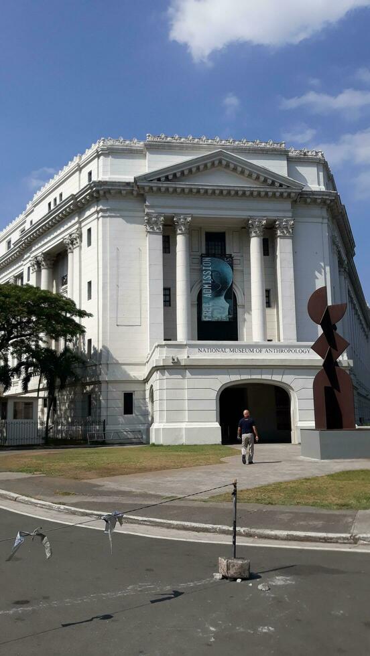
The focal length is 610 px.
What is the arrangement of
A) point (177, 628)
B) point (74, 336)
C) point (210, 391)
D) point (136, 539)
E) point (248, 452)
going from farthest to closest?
1. point (74, 336)
2. point (210, 391)
3. point (248, 452)
4. point (136, 539)
5. point (177, 628)

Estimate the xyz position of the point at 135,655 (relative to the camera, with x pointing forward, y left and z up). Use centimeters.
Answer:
(543, 44, -291)

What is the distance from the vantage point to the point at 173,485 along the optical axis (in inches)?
659

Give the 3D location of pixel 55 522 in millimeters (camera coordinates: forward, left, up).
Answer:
(12133, 2576, -3868)

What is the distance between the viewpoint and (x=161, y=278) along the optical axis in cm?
4641

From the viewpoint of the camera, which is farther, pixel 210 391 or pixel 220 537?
pixel 210 391

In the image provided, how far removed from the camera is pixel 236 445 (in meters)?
34.6

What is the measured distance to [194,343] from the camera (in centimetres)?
3619

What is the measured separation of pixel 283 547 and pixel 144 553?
7.21ft

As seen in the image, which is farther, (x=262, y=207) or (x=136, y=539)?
(x=262, y=207)

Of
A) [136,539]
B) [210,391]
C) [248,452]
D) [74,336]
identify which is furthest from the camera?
[74,336]

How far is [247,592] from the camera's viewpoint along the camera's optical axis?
7129mm

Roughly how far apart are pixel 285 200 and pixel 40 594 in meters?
44.3

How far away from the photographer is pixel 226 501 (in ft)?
45.1

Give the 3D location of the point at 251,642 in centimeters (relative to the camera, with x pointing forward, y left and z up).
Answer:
(568, -61, -293)

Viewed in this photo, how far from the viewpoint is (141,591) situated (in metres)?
7.29

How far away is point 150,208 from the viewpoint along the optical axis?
47125 mm

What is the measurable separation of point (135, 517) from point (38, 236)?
50863 mm

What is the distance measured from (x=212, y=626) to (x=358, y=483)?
10.9 m

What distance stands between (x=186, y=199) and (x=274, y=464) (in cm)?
3003

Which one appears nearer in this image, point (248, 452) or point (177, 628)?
point (177, 628)

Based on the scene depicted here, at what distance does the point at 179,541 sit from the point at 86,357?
131 ft

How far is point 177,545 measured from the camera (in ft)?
32.6
